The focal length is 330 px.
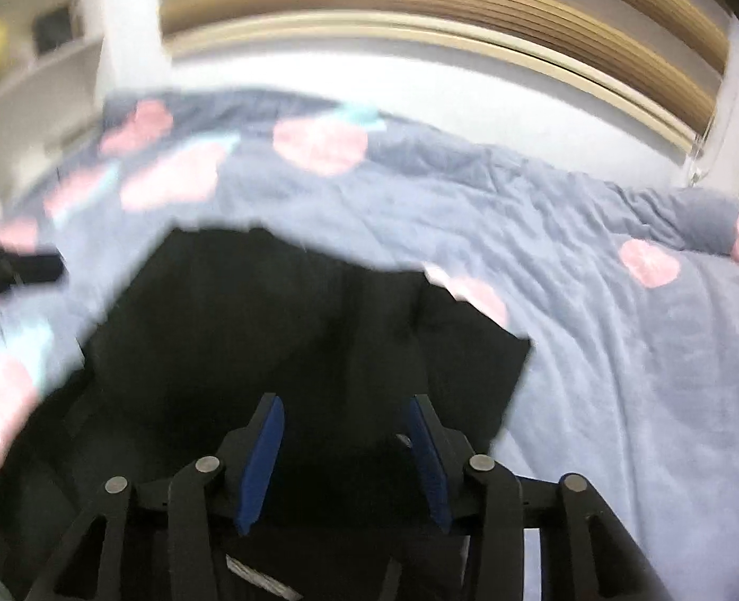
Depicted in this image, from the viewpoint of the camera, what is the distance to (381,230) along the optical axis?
19.29 inches

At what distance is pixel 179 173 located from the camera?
0.561m

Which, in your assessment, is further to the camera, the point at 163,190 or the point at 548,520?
the point at 163,190

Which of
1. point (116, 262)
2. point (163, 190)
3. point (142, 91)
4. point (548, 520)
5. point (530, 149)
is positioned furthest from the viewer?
point (142, 91)

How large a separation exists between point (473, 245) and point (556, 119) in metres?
0.384

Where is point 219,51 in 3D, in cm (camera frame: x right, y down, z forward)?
(-36.3, -64.1, 58.6)

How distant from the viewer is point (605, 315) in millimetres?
389

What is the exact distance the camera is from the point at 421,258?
45.7 cm

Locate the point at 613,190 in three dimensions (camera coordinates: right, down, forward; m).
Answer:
(0.541, -0.250, 0.546)

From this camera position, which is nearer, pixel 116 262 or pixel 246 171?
pixel 116 262

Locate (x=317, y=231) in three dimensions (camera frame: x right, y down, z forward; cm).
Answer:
(-7.7, -10.5, 48.1)

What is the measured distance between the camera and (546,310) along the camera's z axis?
1.317 ft

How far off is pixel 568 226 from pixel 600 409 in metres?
0.330

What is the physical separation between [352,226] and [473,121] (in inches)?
15.26

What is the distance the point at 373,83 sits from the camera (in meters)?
0.606

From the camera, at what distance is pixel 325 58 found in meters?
0.577

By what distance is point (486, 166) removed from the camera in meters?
0.567

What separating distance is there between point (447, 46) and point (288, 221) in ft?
1.555

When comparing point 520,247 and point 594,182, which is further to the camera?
point 594,182

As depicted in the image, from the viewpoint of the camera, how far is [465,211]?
1.712 feet

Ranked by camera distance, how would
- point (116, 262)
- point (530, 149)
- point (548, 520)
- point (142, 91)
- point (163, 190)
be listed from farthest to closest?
1. point (142, 91)
2. point (530, 149)
3. point (163, 190)
4. point (116, 262)
5. point (548, 520)

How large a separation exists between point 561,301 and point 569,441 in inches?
7.83

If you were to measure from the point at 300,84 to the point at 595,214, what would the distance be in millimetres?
695
